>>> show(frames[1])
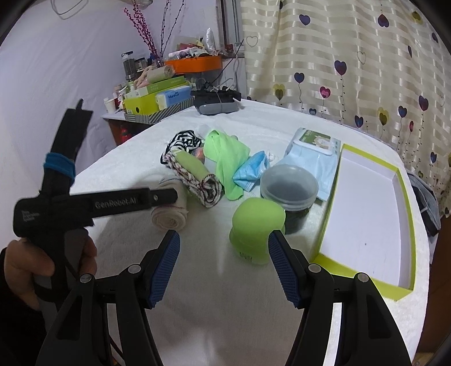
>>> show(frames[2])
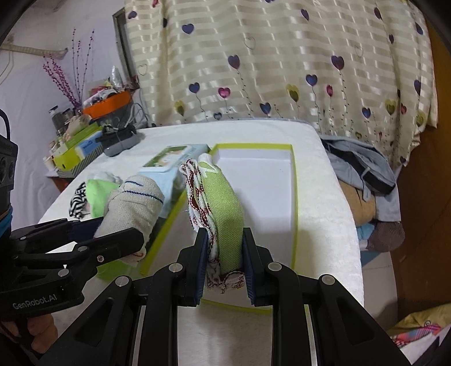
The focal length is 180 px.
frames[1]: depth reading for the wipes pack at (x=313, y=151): 229 millimetres
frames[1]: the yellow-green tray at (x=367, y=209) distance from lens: 216 millimetres
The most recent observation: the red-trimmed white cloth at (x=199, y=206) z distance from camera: 124 millimetres
